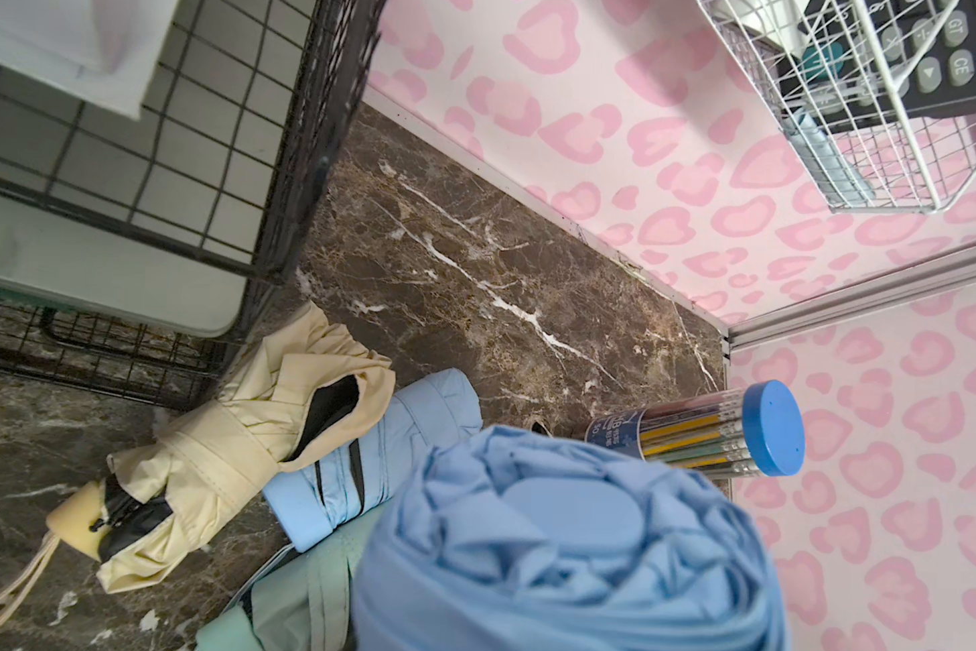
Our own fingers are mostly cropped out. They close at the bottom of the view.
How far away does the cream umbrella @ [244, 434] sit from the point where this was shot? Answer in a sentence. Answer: From where the picture was taken, the cream umbrella @ [244, 434] is about 24.5 cm away.
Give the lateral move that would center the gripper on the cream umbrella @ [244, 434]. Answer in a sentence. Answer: To be in line with the cream umbrella @ [244, 434], the fingertips should slide 16.0 cm left.
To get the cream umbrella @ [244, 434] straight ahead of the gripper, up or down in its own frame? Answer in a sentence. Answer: To aim directly at the cream umbrella @ [244, 434], the end effector must shift, in its own frame, down.
